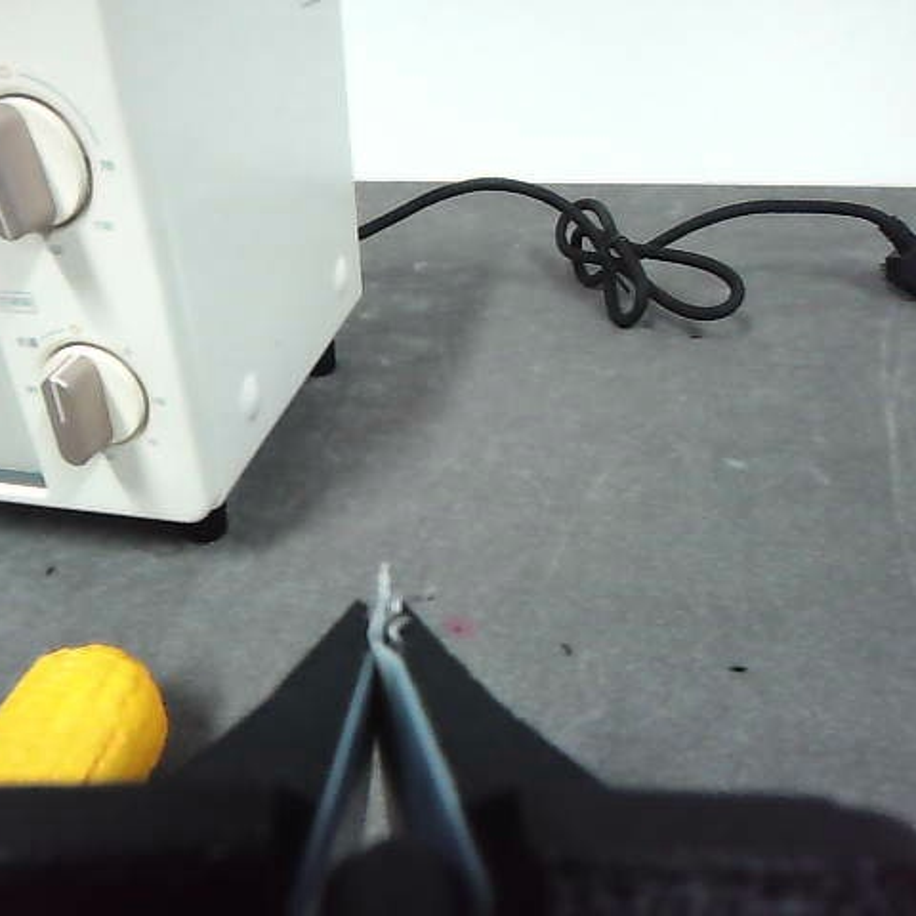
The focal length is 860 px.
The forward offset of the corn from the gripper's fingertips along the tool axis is 0.069m.
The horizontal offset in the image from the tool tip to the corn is 0.078m to the left.
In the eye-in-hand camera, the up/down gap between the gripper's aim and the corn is 0.073m down.
